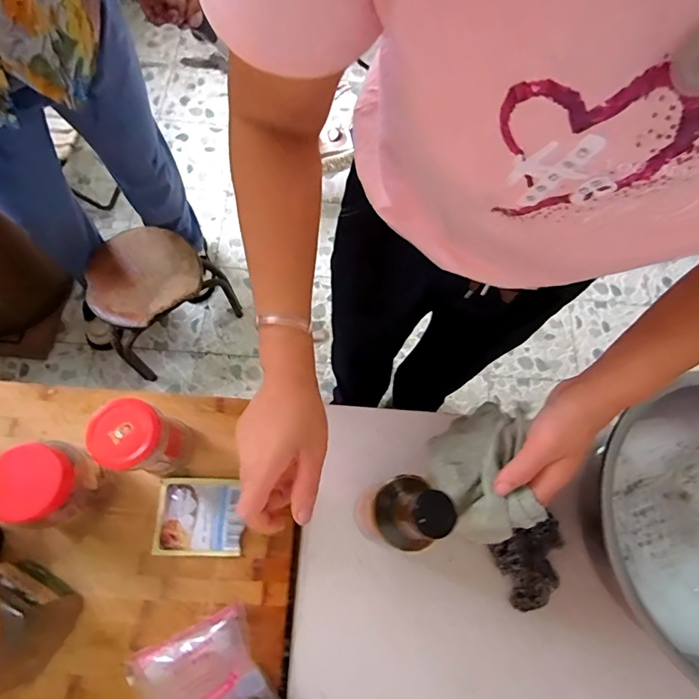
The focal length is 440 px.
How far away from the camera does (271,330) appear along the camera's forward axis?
35.3cm

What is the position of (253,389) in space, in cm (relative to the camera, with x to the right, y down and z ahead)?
(-29.1, 12.2, 133.6)

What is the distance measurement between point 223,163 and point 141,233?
60.3 centimetres

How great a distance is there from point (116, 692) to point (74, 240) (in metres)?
0.962

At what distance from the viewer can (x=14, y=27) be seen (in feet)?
1.924

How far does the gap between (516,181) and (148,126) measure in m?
0.941

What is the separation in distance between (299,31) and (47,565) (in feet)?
1.875

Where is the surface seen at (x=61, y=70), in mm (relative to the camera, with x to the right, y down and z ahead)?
(-441, -427, 676)

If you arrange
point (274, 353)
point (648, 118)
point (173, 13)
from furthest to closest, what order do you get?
1. point (173, 13)
2. point (274, 353)
3. point (648, 118)

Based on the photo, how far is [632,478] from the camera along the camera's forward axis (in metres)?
0.548

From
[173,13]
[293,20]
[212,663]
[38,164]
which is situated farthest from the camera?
[38,164]

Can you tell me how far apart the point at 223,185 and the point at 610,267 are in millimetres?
1495

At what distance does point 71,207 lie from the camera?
3.213 feet

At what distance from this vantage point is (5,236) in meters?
1.080

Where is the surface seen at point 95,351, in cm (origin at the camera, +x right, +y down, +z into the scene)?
(-77.8, 0.8, 134.9)

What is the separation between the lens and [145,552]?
1.647 ft

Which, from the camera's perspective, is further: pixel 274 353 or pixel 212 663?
pixel 212 663

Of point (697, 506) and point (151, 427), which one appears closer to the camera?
point (151, 427)

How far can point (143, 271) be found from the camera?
1.132m

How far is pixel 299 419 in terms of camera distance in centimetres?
35.5

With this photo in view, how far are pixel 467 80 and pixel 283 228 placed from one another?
0.575ft

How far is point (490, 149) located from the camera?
0.240 m

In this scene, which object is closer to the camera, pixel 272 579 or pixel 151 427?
pixel 151 427
